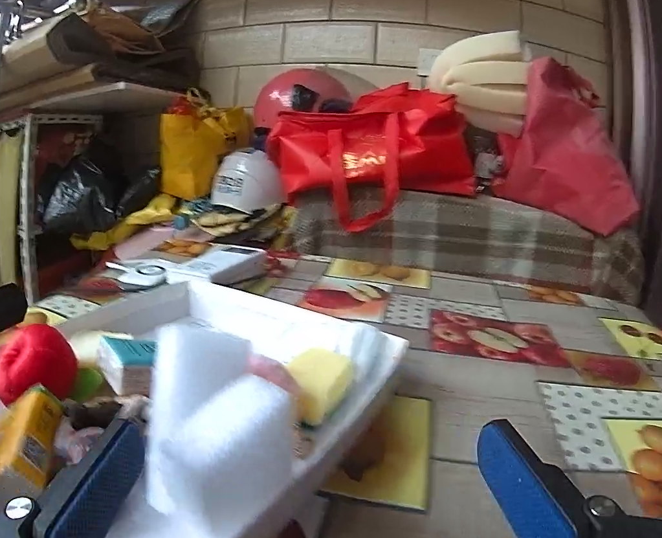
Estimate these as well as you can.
- range the yellow sponge @ column 321, row 378 to the point at column 85, row 243 (millimeters): 1085
